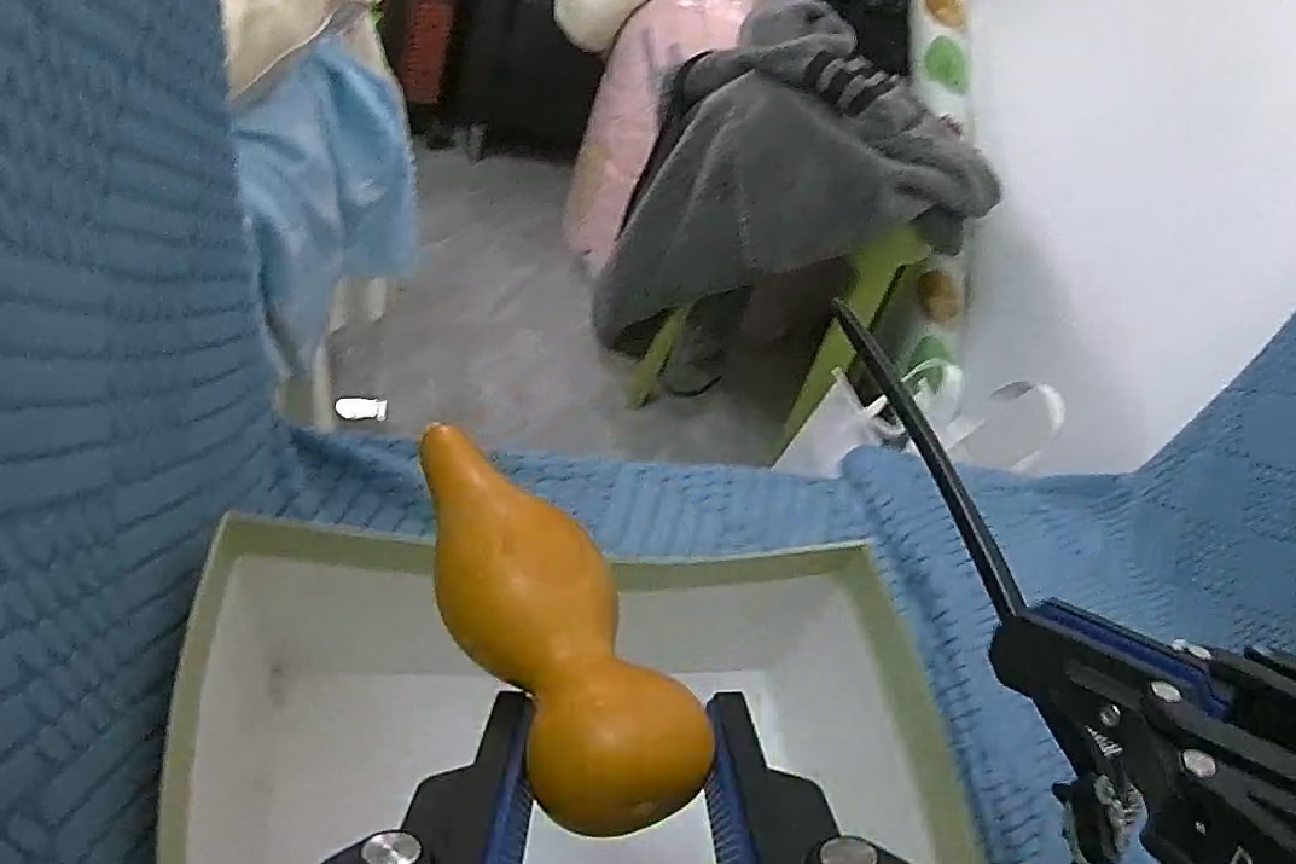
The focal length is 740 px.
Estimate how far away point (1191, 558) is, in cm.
50.9
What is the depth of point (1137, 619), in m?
0.490
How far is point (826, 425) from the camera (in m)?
0.783
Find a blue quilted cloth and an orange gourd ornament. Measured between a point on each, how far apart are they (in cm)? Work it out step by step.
Blue quilted cloth: pixel (11, 504), depth ≈ 12.1 cm
Orange gourd ornament: pixel (615, 743), depth ≈ 9.9 cm
Offset across the image ≈ 13.4 cm
Depth offset = 12.1 - 9.9 = 2.2 cm
Total distance = sqrt(offset across the image^2 + depth offset^2) = sqrt(13.4^2 + 2.2^2) = 13.6 cm
